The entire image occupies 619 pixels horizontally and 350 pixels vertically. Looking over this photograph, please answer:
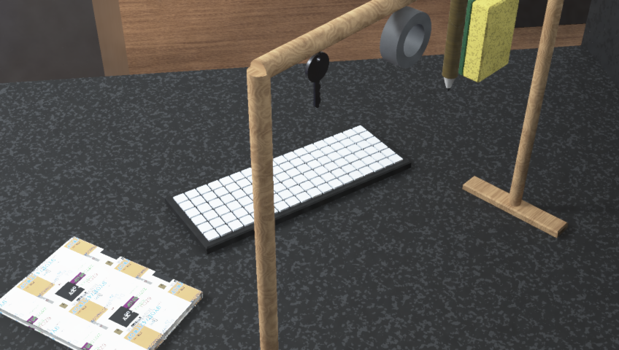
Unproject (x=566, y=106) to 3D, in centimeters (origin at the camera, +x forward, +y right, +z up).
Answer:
(142.3, 44.6, 12.0)

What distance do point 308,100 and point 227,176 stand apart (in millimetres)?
265

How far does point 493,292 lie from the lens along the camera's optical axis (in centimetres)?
107.0

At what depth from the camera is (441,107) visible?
1.418 metres

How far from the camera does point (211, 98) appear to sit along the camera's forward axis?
1437mm

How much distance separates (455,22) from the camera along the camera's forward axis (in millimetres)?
847

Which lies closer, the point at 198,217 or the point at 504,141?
the point at 198,217

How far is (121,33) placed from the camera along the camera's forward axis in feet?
7.776

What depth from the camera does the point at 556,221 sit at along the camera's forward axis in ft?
3.819

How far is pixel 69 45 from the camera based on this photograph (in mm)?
1869

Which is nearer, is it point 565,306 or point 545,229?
point 565,306

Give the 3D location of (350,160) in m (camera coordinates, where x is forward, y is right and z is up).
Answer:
(1.267, 0.063, 0.022)

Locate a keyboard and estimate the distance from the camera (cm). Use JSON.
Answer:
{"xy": [295, 186], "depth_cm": 121.7}

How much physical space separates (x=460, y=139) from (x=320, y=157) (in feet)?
0.793

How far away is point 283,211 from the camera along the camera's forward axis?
3.855ft

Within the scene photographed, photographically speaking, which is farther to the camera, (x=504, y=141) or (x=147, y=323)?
(x=504, y=141)

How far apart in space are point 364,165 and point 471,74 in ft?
1.149

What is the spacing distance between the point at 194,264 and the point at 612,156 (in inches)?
27.00

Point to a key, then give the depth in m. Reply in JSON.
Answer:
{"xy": [316, 73], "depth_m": 0.699}
